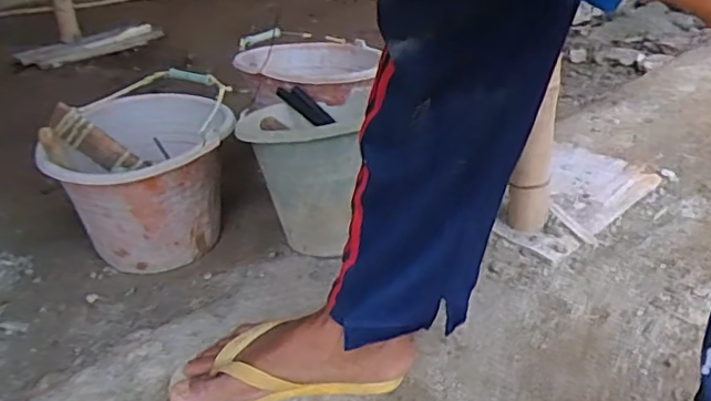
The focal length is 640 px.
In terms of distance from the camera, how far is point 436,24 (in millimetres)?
492

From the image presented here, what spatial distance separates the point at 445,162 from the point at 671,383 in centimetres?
39.0

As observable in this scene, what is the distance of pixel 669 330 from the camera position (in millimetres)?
760

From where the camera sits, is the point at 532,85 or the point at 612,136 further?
the point at 612,136

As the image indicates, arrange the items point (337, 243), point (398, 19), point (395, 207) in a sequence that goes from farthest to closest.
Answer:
1. point (337, 243)
2. point (395, 207)
3. point (398, 19)

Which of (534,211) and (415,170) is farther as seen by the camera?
(534,211)

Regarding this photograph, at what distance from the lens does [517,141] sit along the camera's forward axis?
0.563 m

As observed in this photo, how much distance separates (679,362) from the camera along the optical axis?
0.716 meters

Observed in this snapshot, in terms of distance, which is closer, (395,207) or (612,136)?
(395,207)

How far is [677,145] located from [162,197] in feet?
2.951

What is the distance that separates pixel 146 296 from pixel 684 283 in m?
0.739

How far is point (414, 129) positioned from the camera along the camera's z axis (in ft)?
1.702

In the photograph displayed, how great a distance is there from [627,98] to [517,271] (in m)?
0.700

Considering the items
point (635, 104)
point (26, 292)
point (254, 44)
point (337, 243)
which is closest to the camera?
point (337, 243)

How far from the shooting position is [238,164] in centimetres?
107.4

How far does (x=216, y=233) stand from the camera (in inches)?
39.89

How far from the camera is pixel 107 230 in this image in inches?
36.75

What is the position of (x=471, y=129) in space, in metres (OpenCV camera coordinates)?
(0.093, -0.057, 0.514)

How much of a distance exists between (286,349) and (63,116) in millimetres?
520

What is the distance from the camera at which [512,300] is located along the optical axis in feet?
2.696

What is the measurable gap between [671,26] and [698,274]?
1.470 meters

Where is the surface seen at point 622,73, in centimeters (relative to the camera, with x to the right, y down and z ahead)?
(73.4, -34.8, 175.6)

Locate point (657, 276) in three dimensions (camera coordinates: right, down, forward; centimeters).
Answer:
(40.3, 10.1, 85.6)
